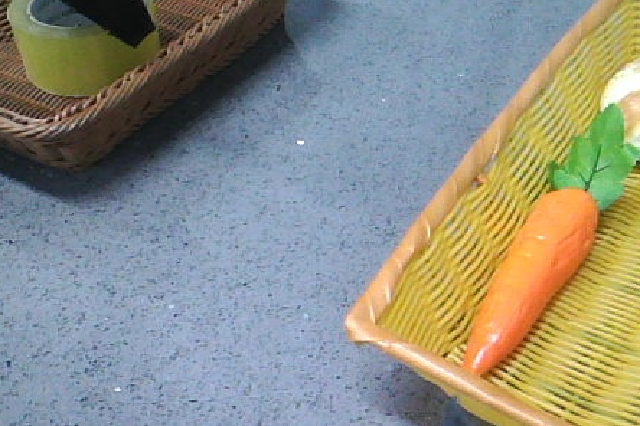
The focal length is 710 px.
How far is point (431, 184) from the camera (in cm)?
48.8
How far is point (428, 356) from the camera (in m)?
0.30
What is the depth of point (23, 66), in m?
0.59
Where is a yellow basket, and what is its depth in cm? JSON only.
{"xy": [621, 387], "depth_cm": 36.1}
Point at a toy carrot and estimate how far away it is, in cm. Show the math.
Location: (555, 241)
Opposite edges: (522, 227), (583, 259)
Apparent size = sqrt((583 - 522)^2 + (259 - 227)^2) = 69 px
Actual size ≈ 3.7 cm
Distance = focal length * actual size / apparent size = 710 * 3.7 / 69 = 38.1 cm
